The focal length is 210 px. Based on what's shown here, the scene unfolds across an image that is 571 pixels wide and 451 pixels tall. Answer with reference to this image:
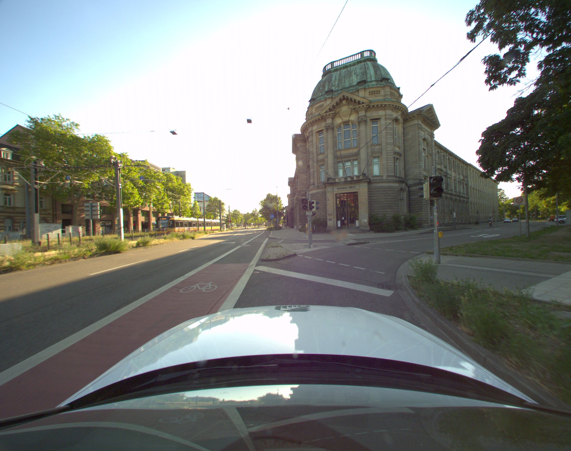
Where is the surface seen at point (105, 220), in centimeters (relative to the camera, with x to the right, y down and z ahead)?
(-4659, -88, 5401)

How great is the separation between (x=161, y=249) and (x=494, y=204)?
105051mm

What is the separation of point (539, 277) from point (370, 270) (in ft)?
12.8

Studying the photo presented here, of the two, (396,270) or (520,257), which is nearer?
(396,270)

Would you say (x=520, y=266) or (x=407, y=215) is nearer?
(x=520, y=266)

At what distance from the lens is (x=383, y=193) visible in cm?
2894

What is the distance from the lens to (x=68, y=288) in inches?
211

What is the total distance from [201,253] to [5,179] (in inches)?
1881

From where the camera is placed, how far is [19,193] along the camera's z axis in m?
36.4

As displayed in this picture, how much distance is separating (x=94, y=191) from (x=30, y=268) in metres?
48.6

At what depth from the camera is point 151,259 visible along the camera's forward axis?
9.74 metres

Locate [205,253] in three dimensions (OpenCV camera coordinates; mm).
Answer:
(-4758, 1611, 12056)

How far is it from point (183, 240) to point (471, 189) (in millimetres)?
67890

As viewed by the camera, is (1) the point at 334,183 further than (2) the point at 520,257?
Yes

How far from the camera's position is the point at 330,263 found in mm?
8170

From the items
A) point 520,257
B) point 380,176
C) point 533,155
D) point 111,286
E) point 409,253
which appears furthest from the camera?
point 380,176

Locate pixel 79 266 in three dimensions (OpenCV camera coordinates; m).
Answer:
(-8.19, 1.63, 8.31)

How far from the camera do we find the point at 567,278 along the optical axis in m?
4.93

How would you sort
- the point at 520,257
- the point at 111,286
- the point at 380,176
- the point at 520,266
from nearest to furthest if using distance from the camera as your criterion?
the point at 111,286 → the point at 520,266 → the point at 520,257 → the point at 380,176

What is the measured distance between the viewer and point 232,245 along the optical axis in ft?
53.2

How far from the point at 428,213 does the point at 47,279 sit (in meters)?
39.2

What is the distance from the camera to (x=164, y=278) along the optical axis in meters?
6.26

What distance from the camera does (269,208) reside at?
229ft
